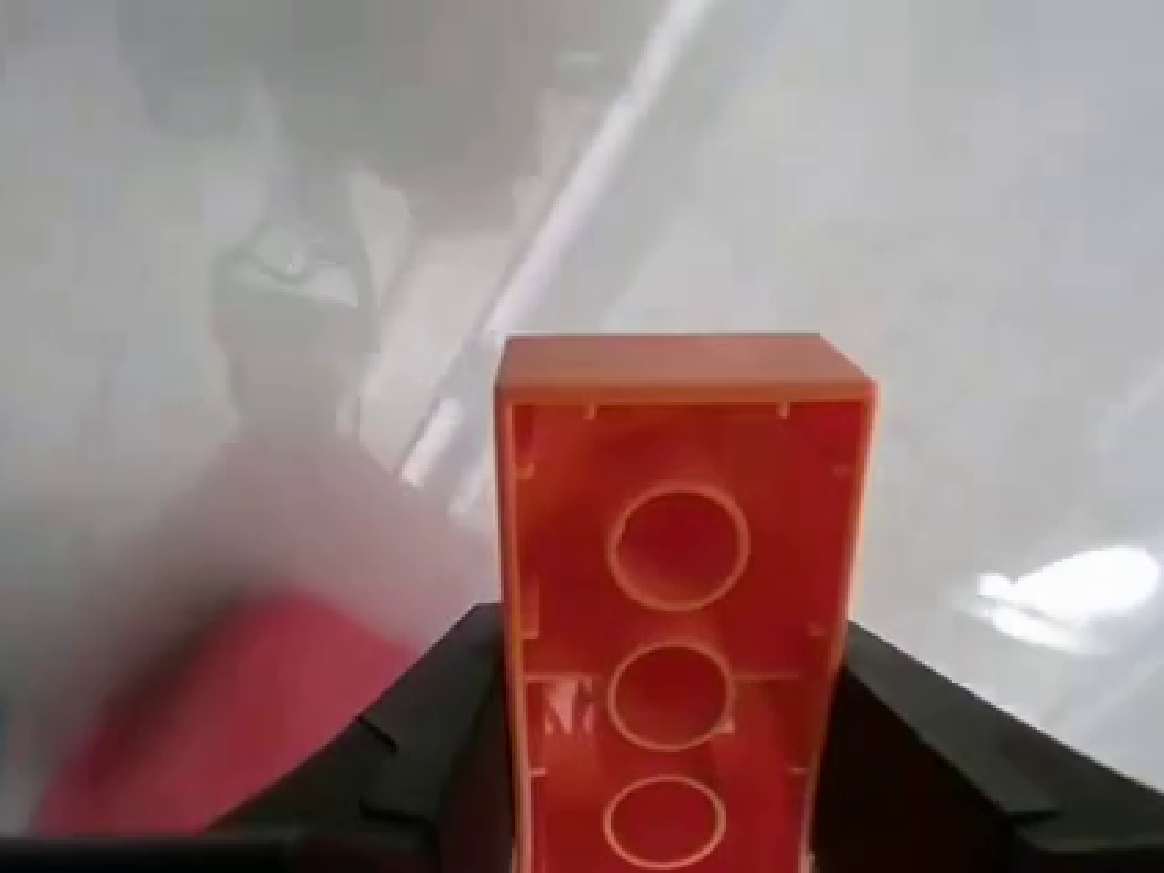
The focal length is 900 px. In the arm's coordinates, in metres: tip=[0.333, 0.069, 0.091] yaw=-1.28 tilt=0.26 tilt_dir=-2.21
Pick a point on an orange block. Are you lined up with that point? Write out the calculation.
Orange block: pixel (681, 700)
Going straight down, the gripper lands at: (643, 645)
Gap right in the picture ≈ -0.002 m
Gap up in the picture ≈ 0.013 m, ignoring height (the point only appears below the landing spot because of the viewpoint)
Picture right, in the arm's axes = (cos(yaw), sin(yaw)) = (cos(-1.28), sin(-1.28)) = (0.287, -0.958)
Picture up, in the arm's axes = (-sin(yaw), cos(yaw)) = (0.958, 0.287)
Move = gap right × picture right + gap up × picture up = -0.002 × (0.287, -0.958) + 0.013 × (0.958, 0.287) = (0.012, 0.006) m
Goal = tip + move = (0.333, 0.069) + (0.012, 0.006) = (0.345, 0.075) m
Distance to move = √(0.012² + 0.006²) = 0.013 m
Lined up (within 0.02 m)? 0.013 < 0.02, so yes
